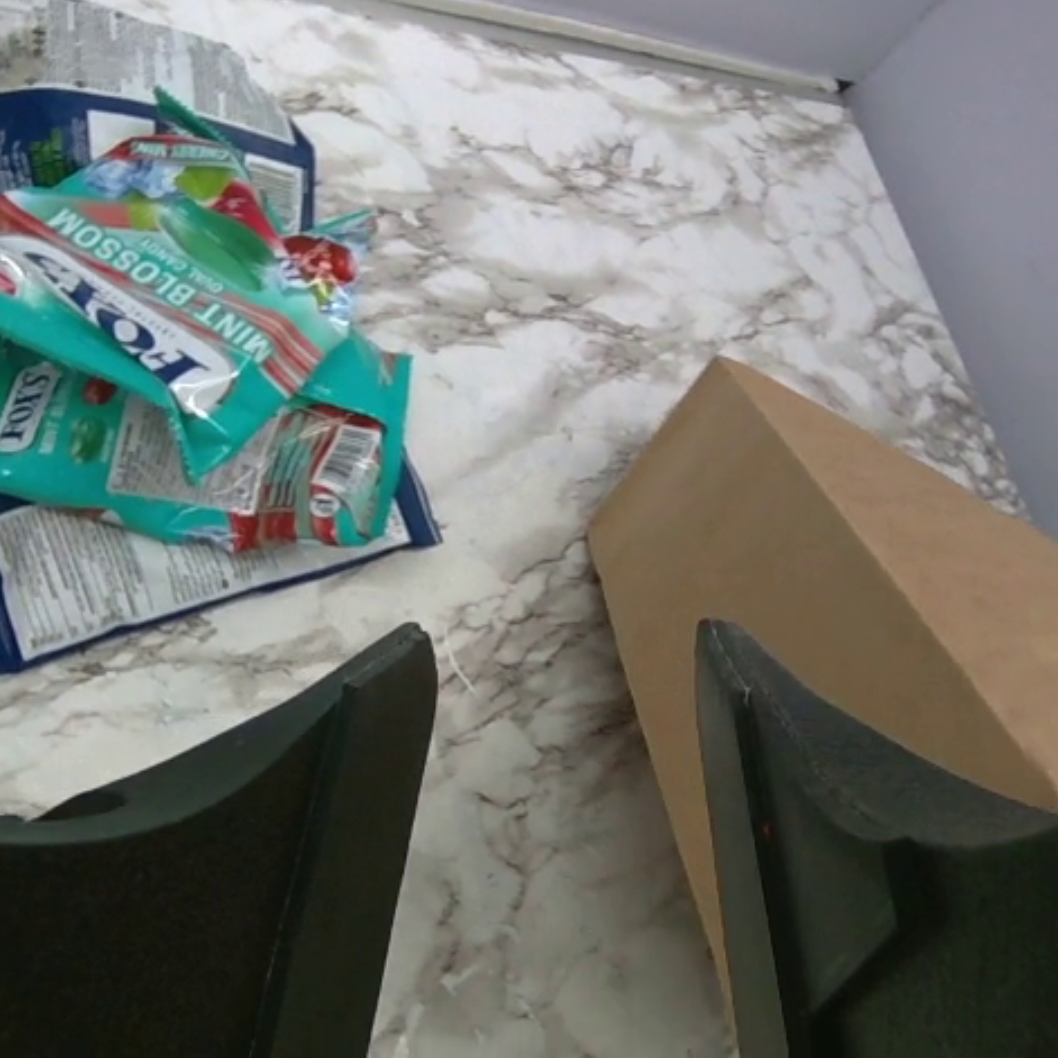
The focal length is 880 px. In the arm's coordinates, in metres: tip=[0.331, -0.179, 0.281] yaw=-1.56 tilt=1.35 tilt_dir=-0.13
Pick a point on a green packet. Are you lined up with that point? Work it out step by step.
Green packet: pixel (46, 434)
Spot straight below the gripper: (225, 812)
Gap right in the picture ≈ -0.093 m
Gap up in the picture ≈ 0.121 m
Picture right, in the arm's axes = (cos(yaw), sin(yaw)) = (cos(-1.56), sin(-1.56)) = (0.011, -1.000)
Picture up, in the arm's axes = (-sin(yaw), cos(yaw)) = (1.000, 0.011)
Move = gap right · picture right + gap up · picture up = -0.093 · (0.011, -1.000) + 0.121 · (1.000, 0.011) = (0.120, 0.094) m
New position = tip + move = (0.331, -0.179) + (0.120, 0.094) = (0.451, -0.085) m
Distance to move = √(0.120² + 0.094²) = 0.152 m
Lined up (within 0.02 m)? 0.152 ≥ 0.02, so no
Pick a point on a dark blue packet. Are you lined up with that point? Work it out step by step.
Dark blue packet: pixel (50, 580)
Spot straight below the gripper: (225, 812)
Gap right in the picture ≈ -0.080 m
Gap up in the picture ≈ 0.077 m
Picture right, in the arm's axes = (cos(yaw), sin(yaw)) = (cos(-1.56), sin(-1.56)) = (0.011, -1.000)
Picture up, in the arm's axes = (-sin(yaw), cos(yaw)) = (1.000, 0.011)
Move = gap right · picture right + gap up · picture up = -0.080 · (0.011, -1.000) + 0.077 · (1.000, 0.011) = (0.076, 0.081) m
New position = tip + move = (0.331, -0.179) + (0.076, 0.081) = (0.407, -0.098) m
Distance to move = √(0.076² + 0.081²) = 0.111 m
Lined up (within 0.02 m)? 0.111 ≥ 0.02, so no
